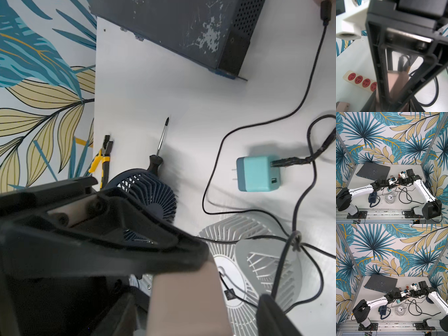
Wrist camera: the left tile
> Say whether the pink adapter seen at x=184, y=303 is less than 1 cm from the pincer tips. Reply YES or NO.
NO.
